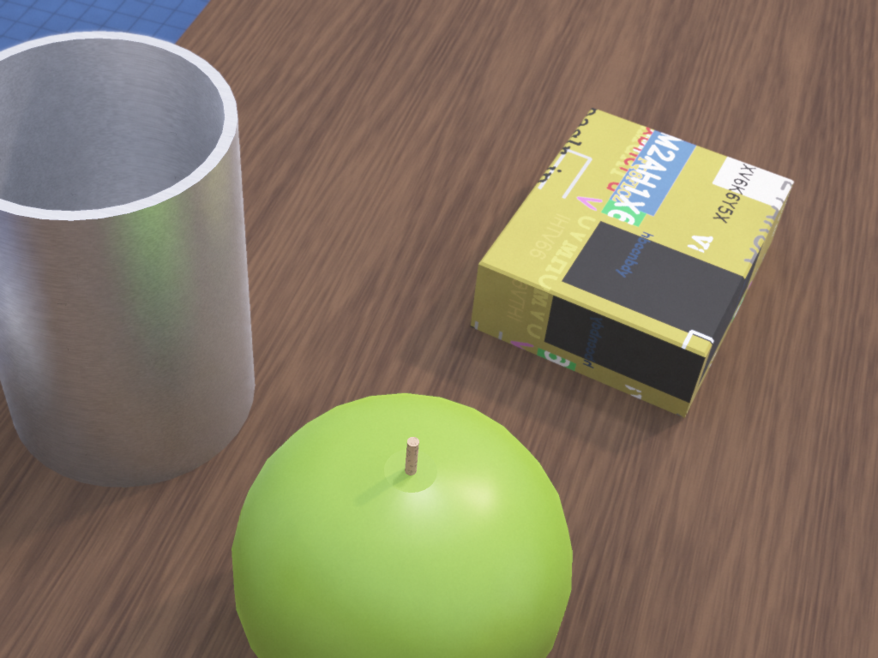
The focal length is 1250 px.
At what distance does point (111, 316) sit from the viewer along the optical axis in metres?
0.293

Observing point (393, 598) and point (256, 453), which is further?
point (256, 453)

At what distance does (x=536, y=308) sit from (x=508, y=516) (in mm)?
116

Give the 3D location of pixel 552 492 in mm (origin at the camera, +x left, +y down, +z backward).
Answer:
(-26, 37, -285)

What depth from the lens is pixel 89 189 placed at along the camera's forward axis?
34.8 centimetres

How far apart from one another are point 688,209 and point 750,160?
0.078 meters

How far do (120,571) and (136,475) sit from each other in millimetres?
27

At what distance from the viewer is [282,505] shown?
0.268m

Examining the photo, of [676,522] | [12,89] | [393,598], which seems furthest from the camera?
[676,522]

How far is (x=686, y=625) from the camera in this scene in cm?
32.7

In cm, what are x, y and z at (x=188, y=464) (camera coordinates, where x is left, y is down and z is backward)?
(6.9, 3.8, -34.6)

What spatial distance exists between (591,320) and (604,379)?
0.023 m

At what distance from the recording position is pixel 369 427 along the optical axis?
0.901 feet

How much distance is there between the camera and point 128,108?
330 millimetres

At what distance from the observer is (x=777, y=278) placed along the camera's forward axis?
416 mm

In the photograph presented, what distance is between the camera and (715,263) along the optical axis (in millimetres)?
377

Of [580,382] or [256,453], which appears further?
[580,382]

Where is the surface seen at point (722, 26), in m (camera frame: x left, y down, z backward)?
(-0.116, -0.124, -0.514)

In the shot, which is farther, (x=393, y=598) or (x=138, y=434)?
(x=138, y=434)

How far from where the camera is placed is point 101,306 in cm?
29.0

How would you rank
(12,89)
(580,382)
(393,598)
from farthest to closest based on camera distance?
(580,382) → (12,89) → (393,598)

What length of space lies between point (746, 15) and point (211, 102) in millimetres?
288
